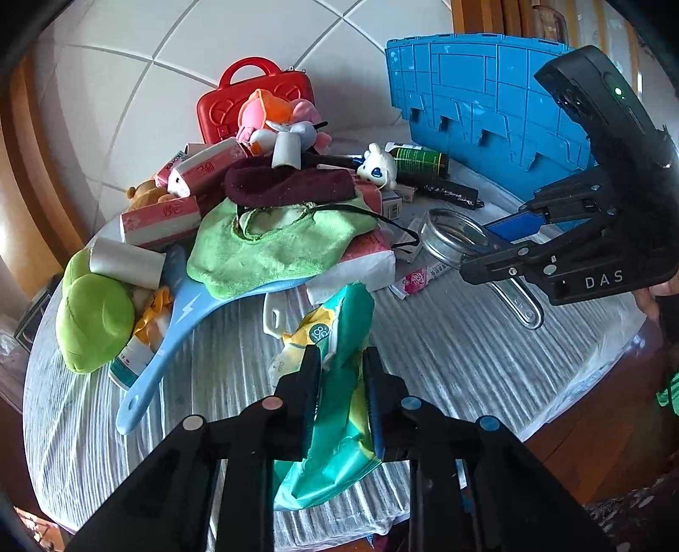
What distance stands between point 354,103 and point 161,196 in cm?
71.4

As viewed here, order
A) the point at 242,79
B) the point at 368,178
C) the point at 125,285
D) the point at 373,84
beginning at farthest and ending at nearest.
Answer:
the point at 373,84 > the point at 242,79 > the point at 368,178 > the point at 125,285

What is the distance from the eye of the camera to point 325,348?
12.1 cm

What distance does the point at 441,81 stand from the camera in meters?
0.369

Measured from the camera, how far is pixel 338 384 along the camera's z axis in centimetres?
10.6

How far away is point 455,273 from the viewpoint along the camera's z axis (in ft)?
0.908

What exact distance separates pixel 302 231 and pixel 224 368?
0.497ft

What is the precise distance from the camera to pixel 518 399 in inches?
6.65

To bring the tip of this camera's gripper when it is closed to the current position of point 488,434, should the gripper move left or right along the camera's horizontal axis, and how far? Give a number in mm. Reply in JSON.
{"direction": "right", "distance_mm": 45}

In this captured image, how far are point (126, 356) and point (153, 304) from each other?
0.237 ft

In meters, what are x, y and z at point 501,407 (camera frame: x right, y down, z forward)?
(0.135, 0.099, 0.169)

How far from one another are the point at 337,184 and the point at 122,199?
82.4cm

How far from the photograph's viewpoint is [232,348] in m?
0.239

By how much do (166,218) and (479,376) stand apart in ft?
1.315

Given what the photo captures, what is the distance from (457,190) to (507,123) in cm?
15.5

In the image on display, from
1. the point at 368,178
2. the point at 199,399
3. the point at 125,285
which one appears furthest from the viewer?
the point at 368,178

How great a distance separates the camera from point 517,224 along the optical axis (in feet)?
0.493

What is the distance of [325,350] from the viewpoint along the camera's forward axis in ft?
0.396

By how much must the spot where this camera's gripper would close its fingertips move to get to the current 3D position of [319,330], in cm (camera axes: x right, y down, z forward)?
(-0.9, -1.3, 0.1)

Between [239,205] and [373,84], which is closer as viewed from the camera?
[239,205]

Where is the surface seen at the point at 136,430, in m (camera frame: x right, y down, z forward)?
(-0.204, 0.145, 0.175)

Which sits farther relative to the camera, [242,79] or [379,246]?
[242,79]

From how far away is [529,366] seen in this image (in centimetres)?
18.6

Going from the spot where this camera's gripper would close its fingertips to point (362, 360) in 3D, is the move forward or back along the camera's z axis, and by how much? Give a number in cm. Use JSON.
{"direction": "back", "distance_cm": 1.9}

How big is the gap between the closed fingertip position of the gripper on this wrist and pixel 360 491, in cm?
11.2

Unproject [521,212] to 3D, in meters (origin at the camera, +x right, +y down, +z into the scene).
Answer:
(0.129, -0.053, 0.146)
